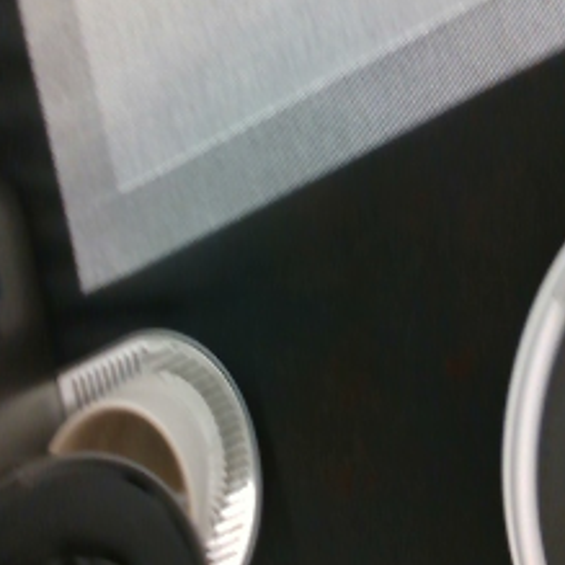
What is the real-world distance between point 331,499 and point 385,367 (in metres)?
0.077

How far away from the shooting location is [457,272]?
462 millimetres

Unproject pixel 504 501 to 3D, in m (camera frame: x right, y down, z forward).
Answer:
(0.158, 0.104, 0.453)

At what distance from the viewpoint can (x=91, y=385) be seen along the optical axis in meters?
0.461

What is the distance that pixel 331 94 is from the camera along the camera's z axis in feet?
1.542

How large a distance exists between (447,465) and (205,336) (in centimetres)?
19.0

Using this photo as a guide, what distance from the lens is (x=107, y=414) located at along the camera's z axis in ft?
1.240

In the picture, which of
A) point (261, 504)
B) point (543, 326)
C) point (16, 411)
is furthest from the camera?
point (261, 504)

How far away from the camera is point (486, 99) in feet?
1.513

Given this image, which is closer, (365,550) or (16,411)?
(16,411)

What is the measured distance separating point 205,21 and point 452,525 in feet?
1.011

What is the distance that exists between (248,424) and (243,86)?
16.7cm

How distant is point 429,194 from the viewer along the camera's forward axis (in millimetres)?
464

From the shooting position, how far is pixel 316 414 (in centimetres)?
47.1

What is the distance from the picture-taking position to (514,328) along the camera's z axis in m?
0.459

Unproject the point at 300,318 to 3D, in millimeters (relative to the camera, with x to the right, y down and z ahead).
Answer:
(13, 18, 471)

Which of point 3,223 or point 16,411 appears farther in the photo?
point 3,223

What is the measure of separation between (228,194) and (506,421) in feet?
0.756

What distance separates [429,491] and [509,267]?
12.3cm

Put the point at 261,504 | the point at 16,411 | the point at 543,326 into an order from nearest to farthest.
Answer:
the point at 16,411 → the point at 543,326 → the point at 261,504

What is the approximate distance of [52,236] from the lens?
1.584 feet

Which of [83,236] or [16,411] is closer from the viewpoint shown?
[16,411]

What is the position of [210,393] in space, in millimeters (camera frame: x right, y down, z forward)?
(-51, 53, 451)
